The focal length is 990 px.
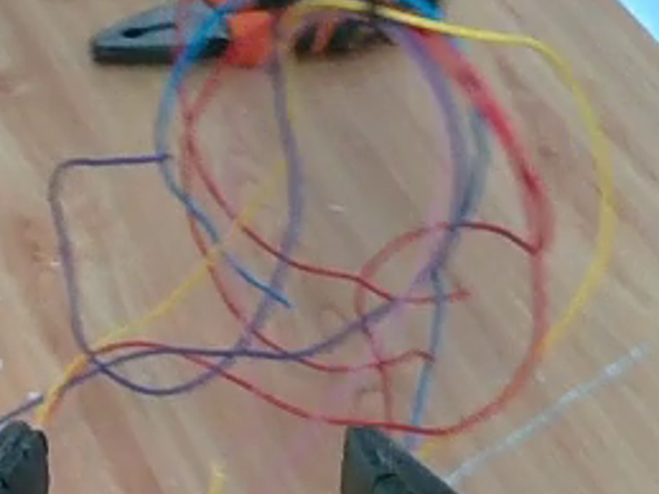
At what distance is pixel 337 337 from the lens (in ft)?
1.329

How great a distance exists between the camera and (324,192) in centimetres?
45.6

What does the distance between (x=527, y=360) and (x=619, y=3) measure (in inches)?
12.50

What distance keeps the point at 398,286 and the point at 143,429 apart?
14.0cm

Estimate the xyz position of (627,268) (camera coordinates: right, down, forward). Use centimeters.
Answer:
(14.2, 1.1, 50.1)

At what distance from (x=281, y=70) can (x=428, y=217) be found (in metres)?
0.105

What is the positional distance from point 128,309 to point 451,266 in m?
0.155

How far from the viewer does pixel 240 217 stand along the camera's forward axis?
1.399 feet

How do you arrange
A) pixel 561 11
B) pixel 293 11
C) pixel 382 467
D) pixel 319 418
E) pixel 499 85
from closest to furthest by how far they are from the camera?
pixel 382 467
pixel 319 418
pixel 293 11
pixel 499 85
pixel 561 11

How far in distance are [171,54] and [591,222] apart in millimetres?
222

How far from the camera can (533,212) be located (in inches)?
19.73

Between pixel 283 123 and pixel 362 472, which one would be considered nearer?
pixel 362 472

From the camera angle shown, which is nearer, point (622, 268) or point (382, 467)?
point (382, 467)

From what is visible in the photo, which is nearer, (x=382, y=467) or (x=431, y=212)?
(x=382, y=467)

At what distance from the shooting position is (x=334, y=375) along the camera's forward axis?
392 mm

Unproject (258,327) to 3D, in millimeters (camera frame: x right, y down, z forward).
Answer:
(-29, 32, 393)

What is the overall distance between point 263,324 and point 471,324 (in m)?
0.098

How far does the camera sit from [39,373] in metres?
0.343

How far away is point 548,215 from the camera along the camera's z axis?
19.84 inches

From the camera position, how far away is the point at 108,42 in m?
0.445

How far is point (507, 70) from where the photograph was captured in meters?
0.570

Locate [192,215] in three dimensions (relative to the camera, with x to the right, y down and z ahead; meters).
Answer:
(-0.058, -0.013, 0.417)

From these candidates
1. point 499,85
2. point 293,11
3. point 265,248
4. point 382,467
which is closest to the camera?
point 382,467
